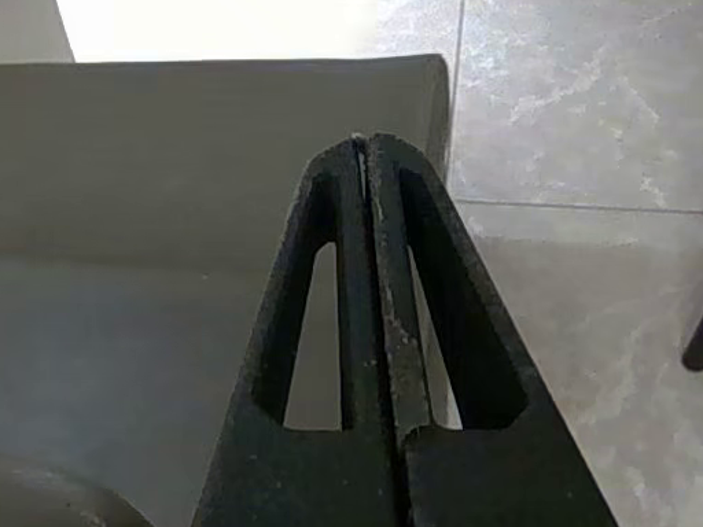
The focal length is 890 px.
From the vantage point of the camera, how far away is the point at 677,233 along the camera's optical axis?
119.7 cm

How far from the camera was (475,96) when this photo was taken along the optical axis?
1423mm

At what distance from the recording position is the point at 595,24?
5.105 ft

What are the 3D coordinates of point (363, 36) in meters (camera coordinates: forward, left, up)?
(1.565, -0.018, 0.411)

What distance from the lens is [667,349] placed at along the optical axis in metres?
1.070

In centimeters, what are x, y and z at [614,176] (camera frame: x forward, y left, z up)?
(127.9, -37.3, 12.7)

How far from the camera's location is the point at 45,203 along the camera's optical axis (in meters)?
0.407

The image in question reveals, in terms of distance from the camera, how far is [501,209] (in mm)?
1242

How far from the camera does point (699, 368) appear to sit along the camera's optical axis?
1.034m

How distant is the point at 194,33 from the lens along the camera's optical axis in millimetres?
1605

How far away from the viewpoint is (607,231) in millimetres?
1205

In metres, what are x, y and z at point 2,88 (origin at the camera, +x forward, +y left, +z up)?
(0.462, 0.191, 0.095)
